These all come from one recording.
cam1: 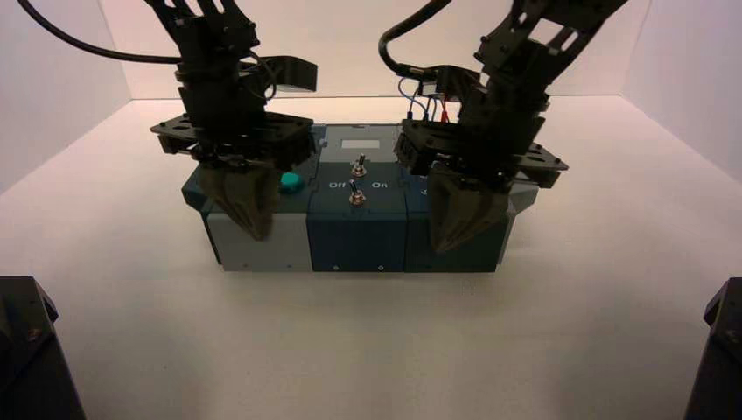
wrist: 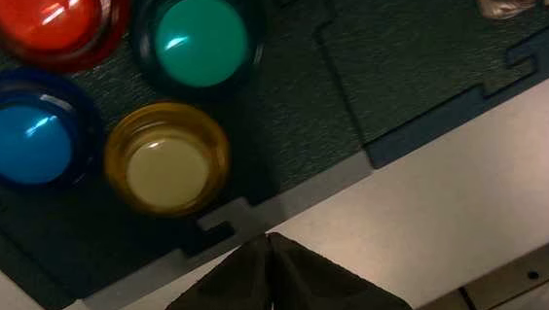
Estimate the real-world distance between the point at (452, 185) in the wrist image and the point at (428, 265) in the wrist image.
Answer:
0.061 m.
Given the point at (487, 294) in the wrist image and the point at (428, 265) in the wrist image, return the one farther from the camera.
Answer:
The point at (487, 294) in the wrist image.
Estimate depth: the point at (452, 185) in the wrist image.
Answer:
0.262 m.
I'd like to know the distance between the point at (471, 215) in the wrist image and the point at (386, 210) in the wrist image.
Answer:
0.059 m.
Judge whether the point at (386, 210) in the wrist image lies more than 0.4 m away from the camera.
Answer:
Nope.
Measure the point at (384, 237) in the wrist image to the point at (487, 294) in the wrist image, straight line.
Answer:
0.248 m.
